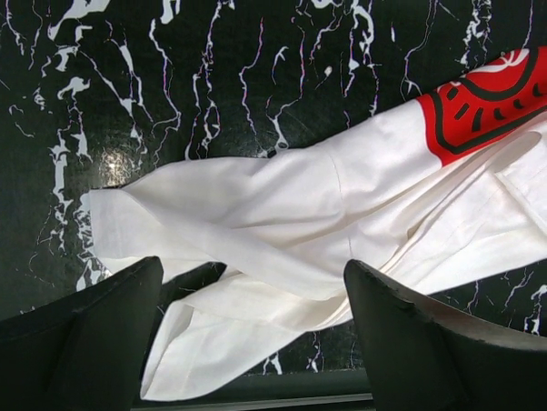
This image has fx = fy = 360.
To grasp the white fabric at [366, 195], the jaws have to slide right.
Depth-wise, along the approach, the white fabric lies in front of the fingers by 111 millimetres.
